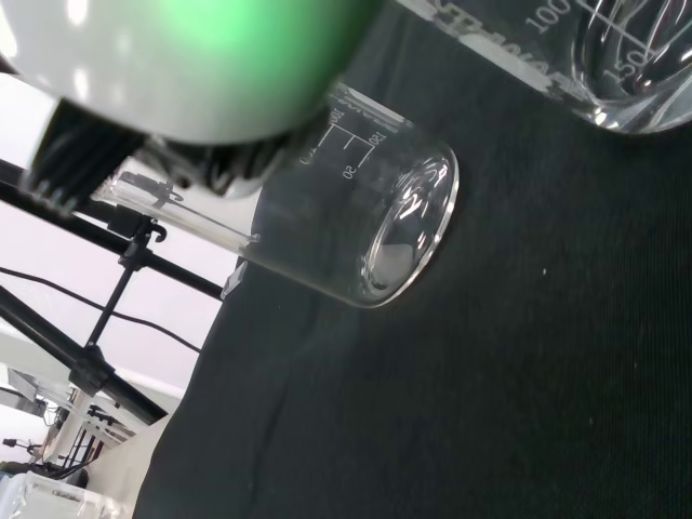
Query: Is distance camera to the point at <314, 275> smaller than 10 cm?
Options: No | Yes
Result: No
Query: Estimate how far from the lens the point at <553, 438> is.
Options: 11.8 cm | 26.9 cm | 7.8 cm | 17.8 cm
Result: 11.8 cm
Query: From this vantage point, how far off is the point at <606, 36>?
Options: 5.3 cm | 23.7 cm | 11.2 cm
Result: 11.2 cm
